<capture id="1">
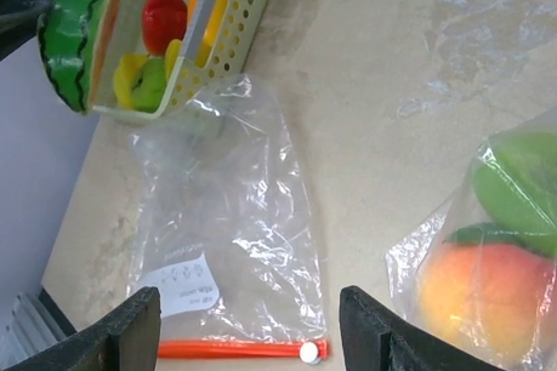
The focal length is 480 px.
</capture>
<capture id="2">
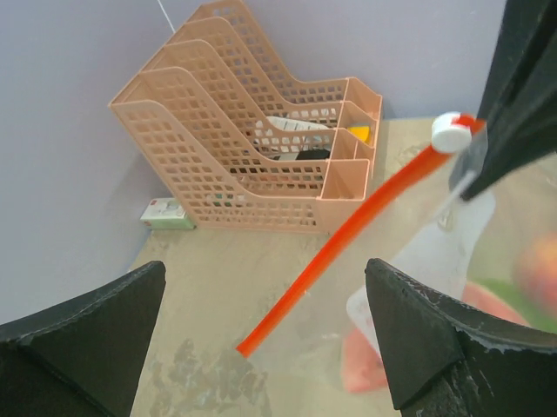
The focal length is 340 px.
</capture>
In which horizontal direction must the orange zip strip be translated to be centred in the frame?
left
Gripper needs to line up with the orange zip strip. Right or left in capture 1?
left
